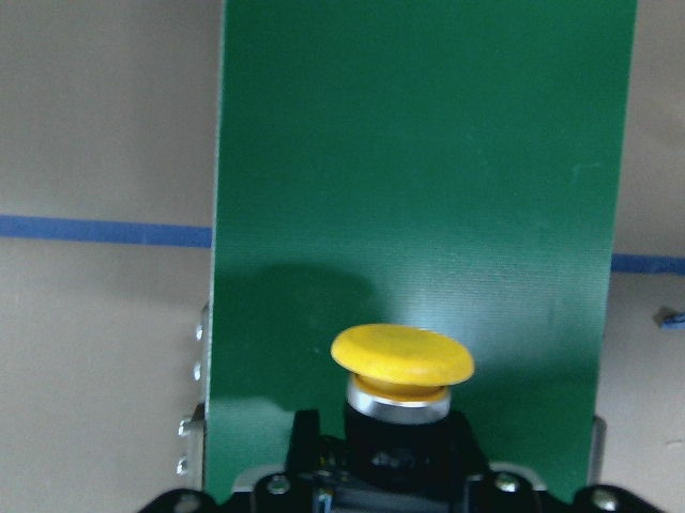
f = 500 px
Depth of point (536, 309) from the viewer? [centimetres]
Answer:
19.0 centimetres.
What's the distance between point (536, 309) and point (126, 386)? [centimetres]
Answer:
19.4 centimetres.
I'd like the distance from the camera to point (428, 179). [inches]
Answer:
7.1 inches.
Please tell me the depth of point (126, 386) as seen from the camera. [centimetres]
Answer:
24.3 centimetres.
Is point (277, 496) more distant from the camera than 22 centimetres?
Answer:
No.
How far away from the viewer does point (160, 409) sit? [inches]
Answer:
9.7 inches.
